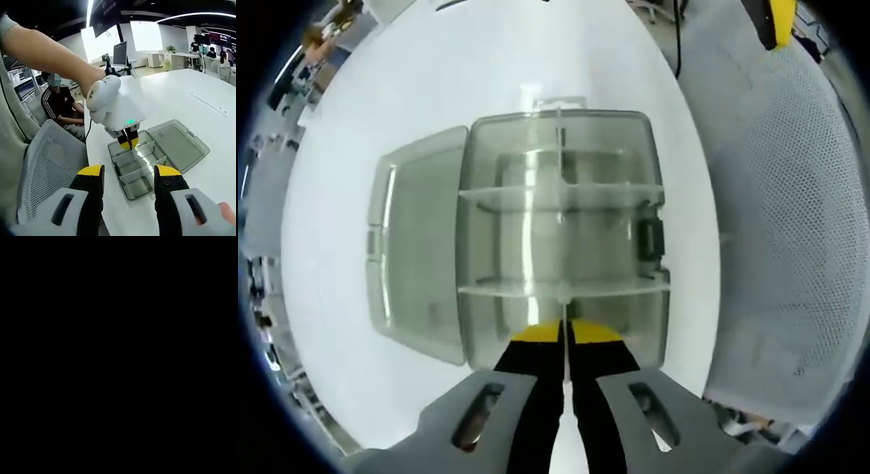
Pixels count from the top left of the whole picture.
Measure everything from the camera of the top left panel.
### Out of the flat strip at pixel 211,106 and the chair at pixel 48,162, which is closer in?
the chair

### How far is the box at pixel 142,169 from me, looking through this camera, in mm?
roughly 196 mm

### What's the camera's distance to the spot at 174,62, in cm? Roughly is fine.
roughly 323 cm

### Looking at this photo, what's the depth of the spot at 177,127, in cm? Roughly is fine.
roughly 30 cm

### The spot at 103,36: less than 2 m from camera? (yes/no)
no

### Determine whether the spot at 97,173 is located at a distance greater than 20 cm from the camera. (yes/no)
no

